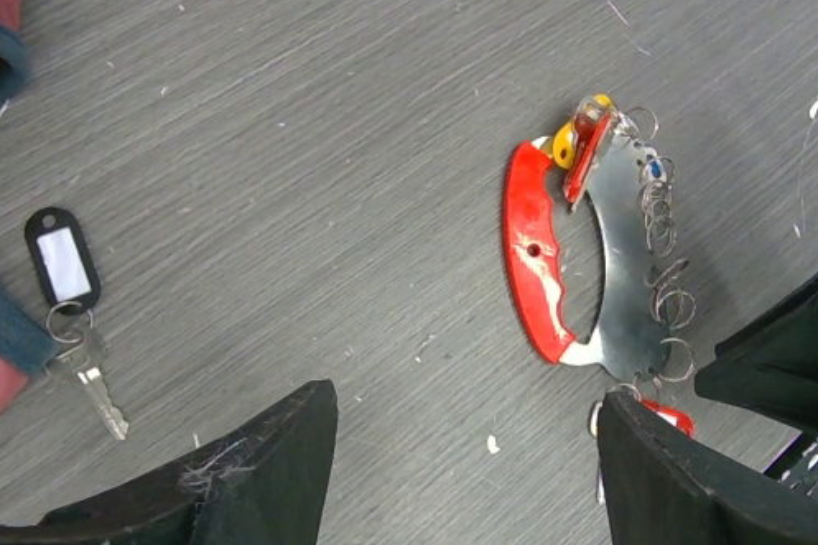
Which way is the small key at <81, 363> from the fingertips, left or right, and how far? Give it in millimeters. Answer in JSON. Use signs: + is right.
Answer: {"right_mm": -166}
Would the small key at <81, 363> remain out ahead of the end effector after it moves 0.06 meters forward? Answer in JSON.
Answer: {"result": true}
